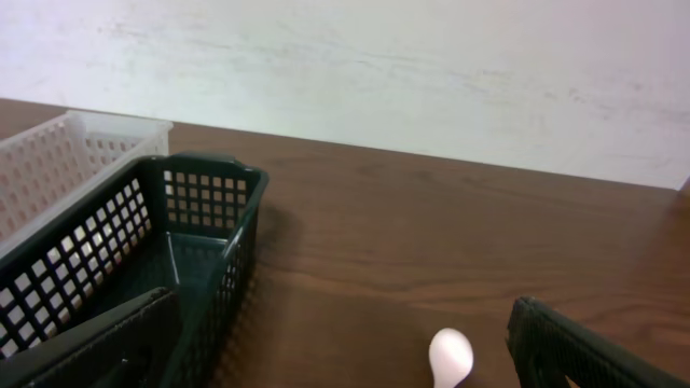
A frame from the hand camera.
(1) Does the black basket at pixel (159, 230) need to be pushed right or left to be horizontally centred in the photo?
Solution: right
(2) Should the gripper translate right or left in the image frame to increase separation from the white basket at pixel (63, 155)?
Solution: right
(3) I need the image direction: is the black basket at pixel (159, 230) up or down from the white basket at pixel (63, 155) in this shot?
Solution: down
